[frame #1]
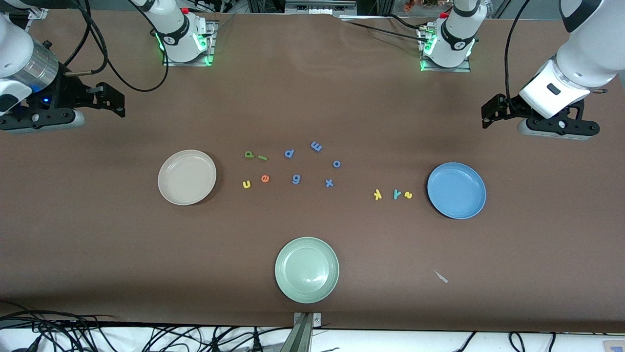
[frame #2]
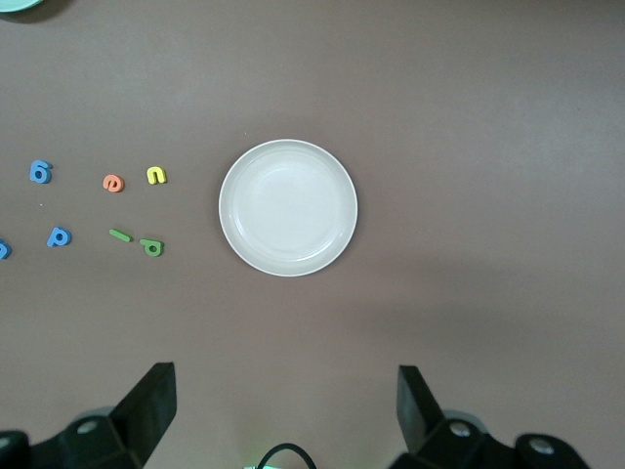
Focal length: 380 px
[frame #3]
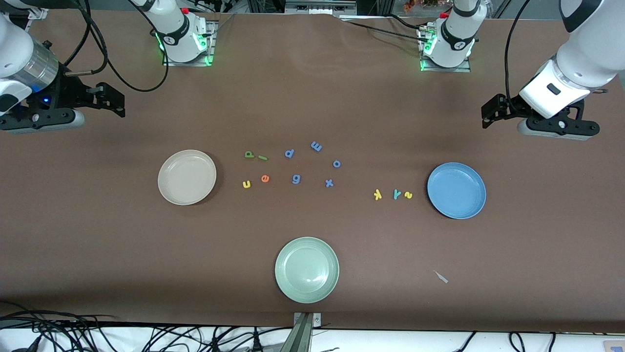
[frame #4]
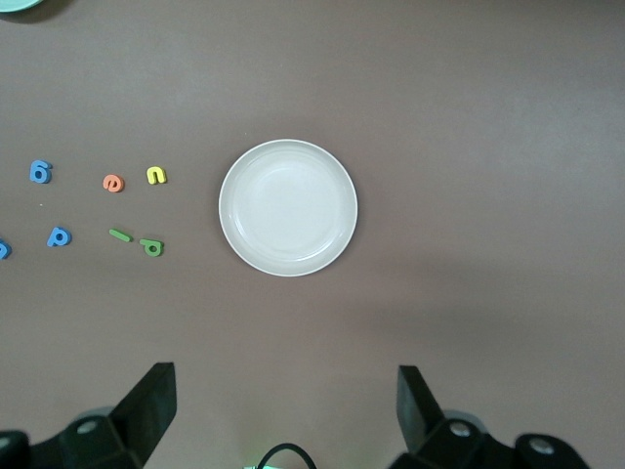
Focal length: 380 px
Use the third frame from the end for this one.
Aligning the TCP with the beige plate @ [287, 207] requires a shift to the left.
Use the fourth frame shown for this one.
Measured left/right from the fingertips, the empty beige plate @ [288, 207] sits 2.4 cm left.
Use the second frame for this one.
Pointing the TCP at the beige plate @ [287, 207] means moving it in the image up.
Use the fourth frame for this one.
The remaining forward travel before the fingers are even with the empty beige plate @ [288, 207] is 40.8 cm.
